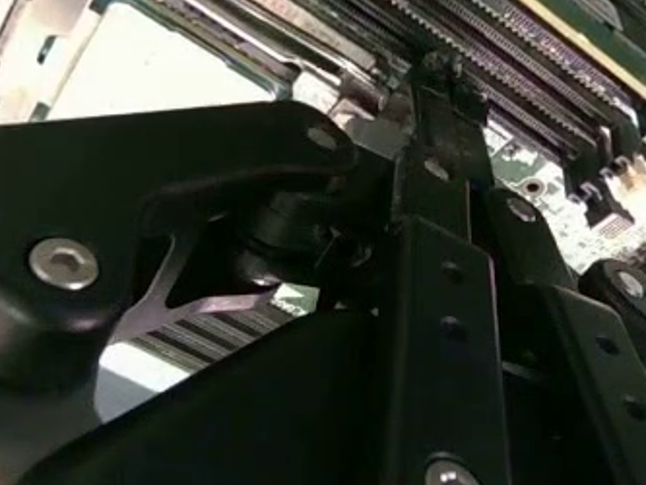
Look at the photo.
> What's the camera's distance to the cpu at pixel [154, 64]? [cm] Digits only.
15.5
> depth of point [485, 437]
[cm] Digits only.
7.2
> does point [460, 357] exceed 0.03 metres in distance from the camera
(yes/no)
yes
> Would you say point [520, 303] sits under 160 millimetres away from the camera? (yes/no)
yes
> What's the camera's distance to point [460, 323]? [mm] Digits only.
85
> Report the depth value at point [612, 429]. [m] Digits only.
0.078
